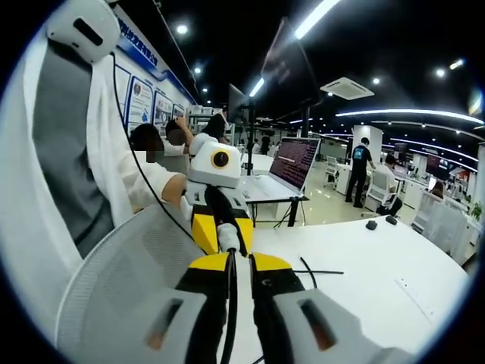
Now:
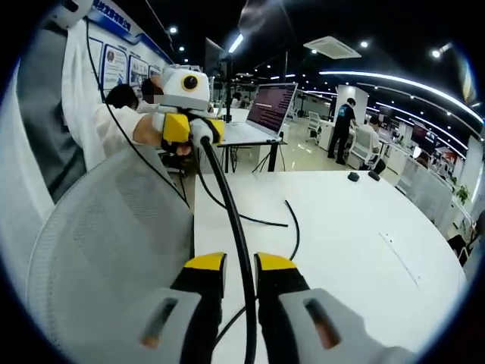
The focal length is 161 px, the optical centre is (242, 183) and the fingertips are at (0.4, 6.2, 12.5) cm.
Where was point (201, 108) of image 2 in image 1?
[230, 186]
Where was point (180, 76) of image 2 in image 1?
[211, 151]
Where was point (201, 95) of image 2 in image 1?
[231, 173]
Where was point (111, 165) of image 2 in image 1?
[139, 222]
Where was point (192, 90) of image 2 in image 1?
[223, 168]
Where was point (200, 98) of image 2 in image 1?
[230, 175]
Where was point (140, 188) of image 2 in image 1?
[166, 243]
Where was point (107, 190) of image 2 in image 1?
[135, 246]
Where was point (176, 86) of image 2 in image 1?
[206, 161]
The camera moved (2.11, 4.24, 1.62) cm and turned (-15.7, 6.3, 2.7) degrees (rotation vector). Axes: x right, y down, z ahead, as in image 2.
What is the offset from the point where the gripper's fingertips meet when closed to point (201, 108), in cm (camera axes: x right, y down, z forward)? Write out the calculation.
In image 1: (230, 186)
Lens distortion: too large to triangulate
Depth: about 21.8 cm
Right of the camera: about -6.2 cm
Down from the camera: about -11.3 cm
Offset = (right, down, depth) - fingertips = (-6.2, -11.3, 21.8) - (0.4, 6.2, 12.5) = (-6.6, -17.5, 9.3) cm
Would the fingertips close on that exact spot? no
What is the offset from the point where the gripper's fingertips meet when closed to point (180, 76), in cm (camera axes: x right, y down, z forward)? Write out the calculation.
In image 1: (211, 151)
Lens distortion: too large to triangulate
Depth: about 18.3 cm
Right of the camera: about -9.0 cm
Down from the camera: about -15.7 cm
Offset = (right, down, depth) - fingertips = (-9.0, -15.7, 18.3) - (0.4, 6.2, 12.5) = (-9.4, -21.9, 5.8) cm
Would the fingertips close on that exact spot? no
